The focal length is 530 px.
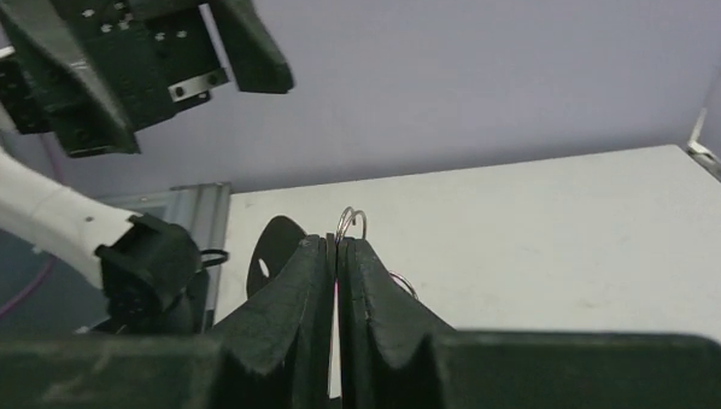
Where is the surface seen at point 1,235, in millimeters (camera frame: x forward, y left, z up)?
(723, 508, -44)

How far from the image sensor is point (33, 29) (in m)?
0.214

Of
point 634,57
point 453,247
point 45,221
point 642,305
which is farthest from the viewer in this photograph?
point 634,57

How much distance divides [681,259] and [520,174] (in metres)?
0.241

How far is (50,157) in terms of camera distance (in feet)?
2.371

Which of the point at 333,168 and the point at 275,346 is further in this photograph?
the point at 333,168

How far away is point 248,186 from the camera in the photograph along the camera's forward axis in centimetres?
80.3

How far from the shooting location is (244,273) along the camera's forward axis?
65.1 centimetres

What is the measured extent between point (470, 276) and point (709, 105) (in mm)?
508

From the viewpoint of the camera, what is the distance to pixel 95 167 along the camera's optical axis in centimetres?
75.1

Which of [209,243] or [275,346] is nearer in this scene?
[275,346]

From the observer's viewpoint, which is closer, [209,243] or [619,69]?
[209,243]

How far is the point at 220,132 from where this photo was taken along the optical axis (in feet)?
2.427

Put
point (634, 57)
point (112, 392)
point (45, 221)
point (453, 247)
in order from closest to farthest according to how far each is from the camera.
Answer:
point (112, 392), point (45, 221), point (453, 247), point (634, 57)

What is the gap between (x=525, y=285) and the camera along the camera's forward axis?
0.615 meters

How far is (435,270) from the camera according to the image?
2.098ft

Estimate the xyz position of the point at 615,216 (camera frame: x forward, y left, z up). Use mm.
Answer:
(705, -340, -15)

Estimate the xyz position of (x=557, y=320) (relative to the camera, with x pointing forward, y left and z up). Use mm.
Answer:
(573, -212, -124)

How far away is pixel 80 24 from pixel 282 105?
1.591 feet

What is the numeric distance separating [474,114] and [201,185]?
1.391 feet

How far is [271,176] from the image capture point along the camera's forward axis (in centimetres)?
79.8

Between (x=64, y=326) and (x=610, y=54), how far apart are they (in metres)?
0.791
